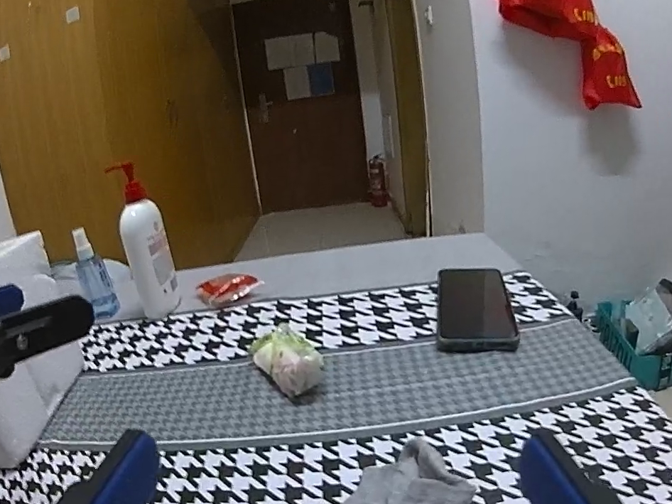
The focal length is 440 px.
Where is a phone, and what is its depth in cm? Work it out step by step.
Position in the image: (473, 304)
Edges: (437, 310), (513, 310)
Size in the image = 513 - 437 = 76 px
True size: about 7.8 cm
Distance from the camera = focal length * true size / size in the image = 440 * 7.8 / 76 = 45.2 cm
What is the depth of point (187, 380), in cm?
39.3
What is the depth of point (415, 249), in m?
0.62
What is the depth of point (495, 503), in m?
0.23
